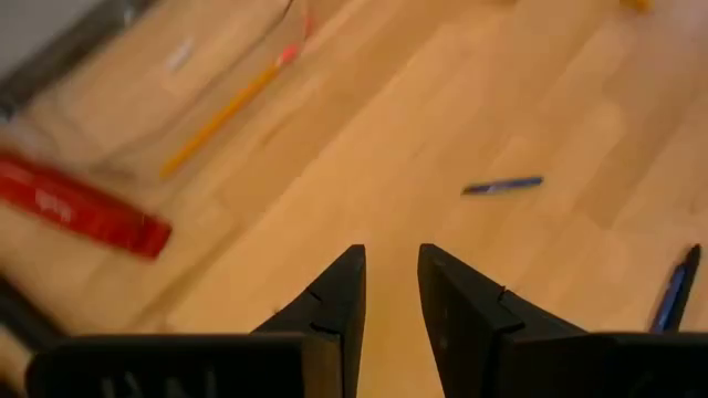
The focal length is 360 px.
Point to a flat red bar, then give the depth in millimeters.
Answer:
(82, 210), 277 millimeters

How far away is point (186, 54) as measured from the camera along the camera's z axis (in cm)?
37.0

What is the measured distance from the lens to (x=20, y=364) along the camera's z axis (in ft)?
0.973

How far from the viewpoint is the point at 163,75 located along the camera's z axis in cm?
36.3

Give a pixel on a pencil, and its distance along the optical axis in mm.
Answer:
(227,111), 361 mm

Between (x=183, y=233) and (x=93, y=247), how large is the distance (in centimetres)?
8.0

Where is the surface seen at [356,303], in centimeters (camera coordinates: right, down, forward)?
(0.0, 2.1, 7.6)

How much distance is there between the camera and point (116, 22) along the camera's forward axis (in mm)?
363

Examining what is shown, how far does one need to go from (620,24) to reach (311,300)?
1.793 ft

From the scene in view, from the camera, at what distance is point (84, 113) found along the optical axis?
348 millimetres

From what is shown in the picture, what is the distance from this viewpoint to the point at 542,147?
0.393 m

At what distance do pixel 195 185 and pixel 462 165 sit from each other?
10.73 inches

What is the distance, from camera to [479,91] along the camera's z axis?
0.398 metres

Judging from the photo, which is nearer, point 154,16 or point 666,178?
point 154,16

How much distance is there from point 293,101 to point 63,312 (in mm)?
287

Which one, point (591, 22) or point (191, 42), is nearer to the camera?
point (191, 42)

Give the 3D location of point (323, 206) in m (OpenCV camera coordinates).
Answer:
(-0.033, 0.004, 0.357)

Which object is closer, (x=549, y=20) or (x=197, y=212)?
(x=197, y=212)

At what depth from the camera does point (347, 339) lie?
0.067 m
